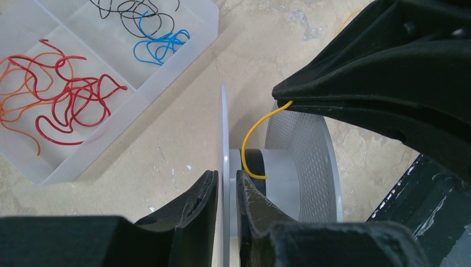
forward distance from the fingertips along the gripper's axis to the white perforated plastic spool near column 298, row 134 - 4.5cm
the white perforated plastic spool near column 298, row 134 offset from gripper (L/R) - 5.4cm right
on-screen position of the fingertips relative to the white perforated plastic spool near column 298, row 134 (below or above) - below
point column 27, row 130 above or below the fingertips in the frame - above
